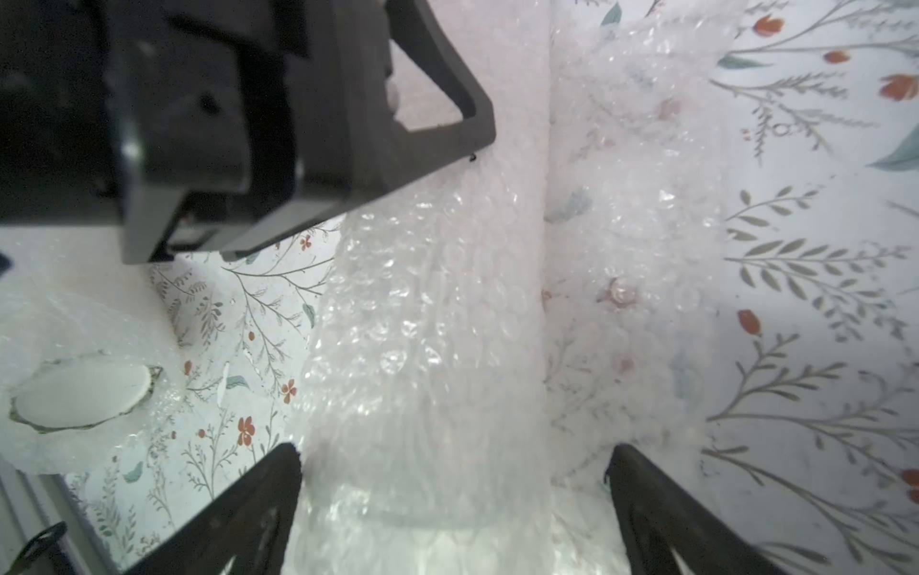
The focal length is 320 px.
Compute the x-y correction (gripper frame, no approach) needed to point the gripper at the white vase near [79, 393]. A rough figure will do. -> 28 centimeters left, 9 centimeters down
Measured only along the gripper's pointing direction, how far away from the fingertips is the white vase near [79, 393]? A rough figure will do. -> roughly 11 centimeters
